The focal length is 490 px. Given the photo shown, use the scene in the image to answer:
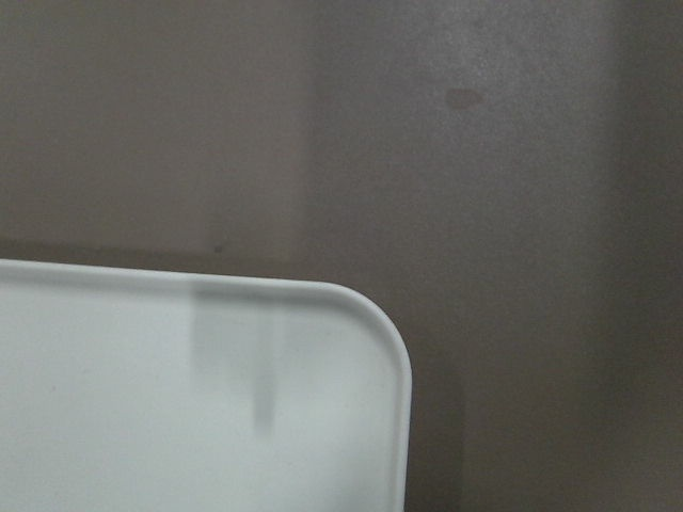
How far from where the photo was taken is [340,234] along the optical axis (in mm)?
195

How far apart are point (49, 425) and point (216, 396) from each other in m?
0.08

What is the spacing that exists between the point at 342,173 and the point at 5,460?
194mm

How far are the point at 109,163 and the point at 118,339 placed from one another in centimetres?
7.6

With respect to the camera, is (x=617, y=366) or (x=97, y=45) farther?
(x=97, y=45)

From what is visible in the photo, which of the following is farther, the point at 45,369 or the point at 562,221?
the point at 45,369

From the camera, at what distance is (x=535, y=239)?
0.595 ft

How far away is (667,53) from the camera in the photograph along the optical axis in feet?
0.58

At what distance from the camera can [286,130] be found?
0.20 metres

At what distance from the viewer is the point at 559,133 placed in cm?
18.1

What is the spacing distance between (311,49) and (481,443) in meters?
0.17

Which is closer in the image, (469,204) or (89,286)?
(469,204)

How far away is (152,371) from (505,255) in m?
0.15

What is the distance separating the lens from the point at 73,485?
210 millimetres

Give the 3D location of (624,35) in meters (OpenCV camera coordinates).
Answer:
(0.103, -0.080, 0.179)

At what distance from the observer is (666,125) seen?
0.574 feet

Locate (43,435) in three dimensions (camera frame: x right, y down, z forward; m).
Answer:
(-0.130, 0.079, 0.214)

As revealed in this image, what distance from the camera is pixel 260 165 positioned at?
0.20 m

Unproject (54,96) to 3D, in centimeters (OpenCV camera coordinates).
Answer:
(-12.9, -7.1, 22.0)

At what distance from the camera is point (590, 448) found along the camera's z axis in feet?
0.57

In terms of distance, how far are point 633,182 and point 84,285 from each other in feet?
0.72
